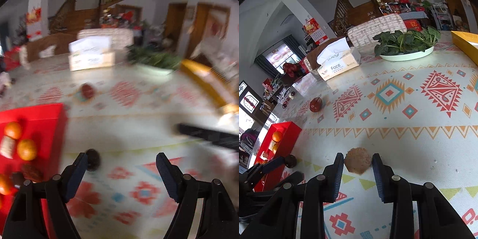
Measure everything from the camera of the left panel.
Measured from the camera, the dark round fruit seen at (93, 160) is 14.0 cm away.
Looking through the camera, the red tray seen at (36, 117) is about 17.8 cm away.
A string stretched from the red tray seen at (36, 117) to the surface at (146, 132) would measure 20.9 cm.
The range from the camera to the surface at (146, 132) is 18.7 cm.
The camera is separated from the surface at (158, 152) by 16.3 cm.
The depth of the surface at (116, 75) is 31.7 cm.
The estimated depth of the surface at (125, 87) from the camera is 27.6 cm.
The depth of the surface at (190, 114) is 23.1 cm.
